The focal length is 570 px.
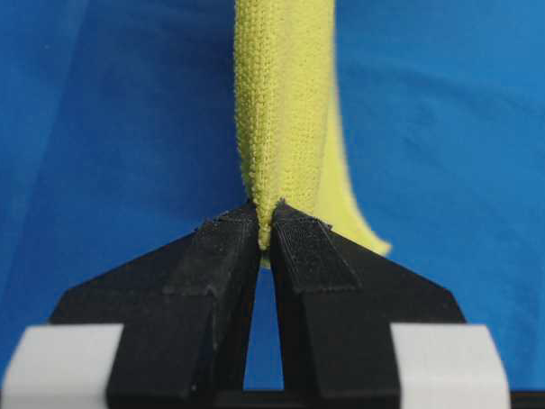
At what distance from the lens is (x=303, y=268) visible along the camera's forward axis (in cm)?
10.6

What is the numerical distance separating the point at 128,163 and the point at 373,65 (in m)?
0.119

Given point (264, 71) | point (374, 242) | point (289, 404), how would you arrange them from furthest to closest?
point (374, 242), point (264, 71), point (289, 404)

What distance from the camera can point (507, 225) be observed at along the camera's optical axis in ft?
0.814

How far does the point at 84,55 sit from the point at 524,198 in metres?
0.210

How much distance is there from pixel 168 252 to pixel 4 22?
0.210 metres

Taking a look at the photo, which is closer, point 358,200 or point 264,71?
point 264,71

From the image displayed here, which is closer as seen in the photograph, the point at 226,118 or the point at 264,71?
the point at 264,71

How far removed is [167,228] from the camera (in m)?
0.253

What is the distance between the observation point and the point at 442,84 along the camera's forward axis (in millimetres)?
257

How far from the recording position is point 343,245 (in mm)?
121

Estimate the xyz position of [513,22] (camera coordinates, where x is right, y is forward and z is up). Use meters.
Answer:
(0.110, 0.260, 0.082)

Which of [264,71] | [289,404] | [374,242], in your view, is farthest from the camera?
[374,242]

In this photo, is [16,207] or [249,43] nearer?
[249,43]

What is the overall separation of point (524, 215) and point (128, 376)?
0.723ft

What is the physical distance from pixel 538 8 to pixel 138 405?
26.3 centimetres

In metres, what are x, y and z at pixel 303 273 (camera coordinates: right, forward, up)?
(0.005, 0.103, -0.012)

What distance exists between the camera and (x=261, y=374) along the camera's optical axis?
244 millimetres

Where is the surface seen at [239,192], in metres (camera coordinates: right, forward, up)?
(-0.015, 0.253, 0.005)

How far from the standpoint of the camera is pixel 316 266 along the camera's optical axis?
107 mm

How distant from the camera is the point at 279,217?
144 millimetres

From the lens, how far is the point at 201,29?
0.886 feet

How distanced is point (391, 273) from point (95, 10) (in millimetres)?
225
